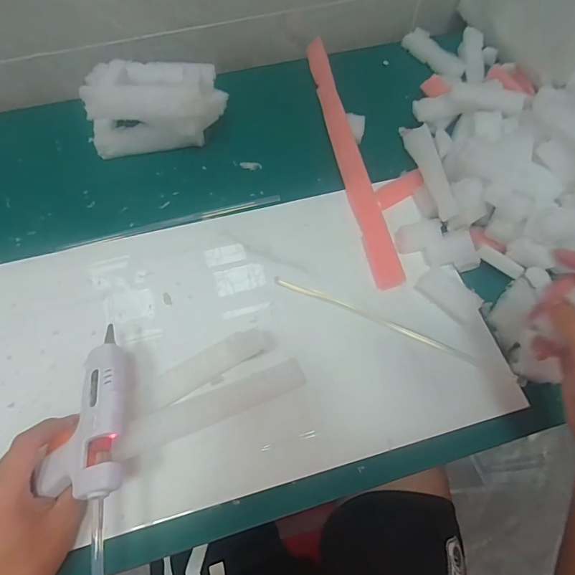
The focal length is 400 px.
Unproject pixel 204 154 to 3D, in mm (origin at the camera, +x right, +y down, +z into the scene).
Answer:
(-111, -179, 543)

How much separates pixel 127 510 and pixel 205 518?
0.068m

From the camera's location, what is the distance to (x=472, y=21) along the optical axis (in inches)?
25.88

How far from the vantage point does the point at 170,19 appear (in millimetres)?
551

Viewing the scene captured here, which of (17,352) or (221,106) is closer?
(17,352)

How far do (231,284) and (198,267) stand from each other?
46 mm

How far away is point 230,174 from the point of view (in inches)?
20.89

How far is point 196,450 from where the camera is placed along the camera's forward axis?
1.241 feet

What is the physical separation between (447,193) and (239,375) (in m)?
0.300

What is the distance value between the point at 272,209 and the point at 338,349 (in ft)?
0.614

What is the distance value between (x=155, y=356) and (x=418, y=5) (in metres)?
0.699

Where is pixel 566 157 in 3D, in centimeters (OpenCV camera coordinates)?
(28.7, -13.4, 41.5)

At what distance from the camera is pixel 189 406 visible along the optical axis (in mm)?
386

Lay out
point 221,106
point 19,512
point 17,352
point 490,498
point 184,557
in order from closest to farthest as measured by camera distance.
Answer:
1. point 19,512
2. point 17,352
3. point 184,557
4. point 221,106
5. point 490,498

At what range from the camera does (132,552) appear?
1.104 feet

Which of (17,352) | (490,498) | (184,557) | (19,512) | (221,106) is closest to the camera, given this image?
(19,512)

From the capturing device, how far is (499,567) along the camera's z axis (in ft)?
3.129

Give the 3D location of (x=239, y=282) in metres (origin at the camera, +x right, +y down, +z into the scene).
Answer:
(-0.053, -0.005, 0.447)

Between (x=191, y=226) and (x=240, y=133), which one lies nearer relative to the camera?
(x=191, y=226)

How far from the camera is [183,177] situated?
1.727 ft

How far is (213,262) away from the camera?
18.11 inches

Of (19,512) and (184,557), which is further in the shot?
(184,557)

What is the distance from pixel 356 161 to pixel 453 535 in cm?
47.7
